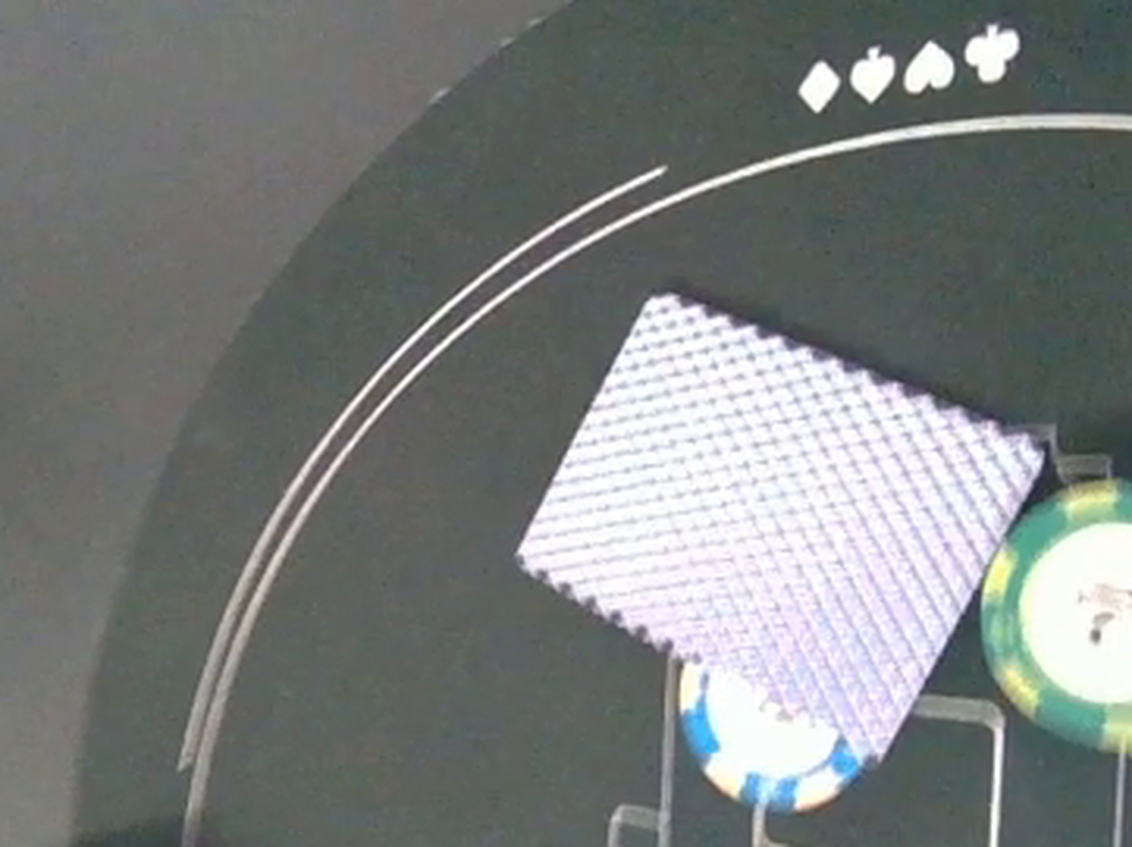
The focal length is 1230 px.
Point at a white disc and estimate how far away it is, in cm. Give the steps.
Location: (1111, 603)
Edge pixels: (1114, 522), (1114, 704)
Size in pixels = 704 - 522 = 182 px
True size ≈ 2.8 cm
Depth = focal length × true size / size in pixels = 1230 × 2.8 / 182 = 18.9 cm
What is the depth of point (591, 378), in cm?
26.7
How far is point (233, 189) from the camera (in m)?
0.330
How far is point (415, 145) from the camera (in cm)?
29.4
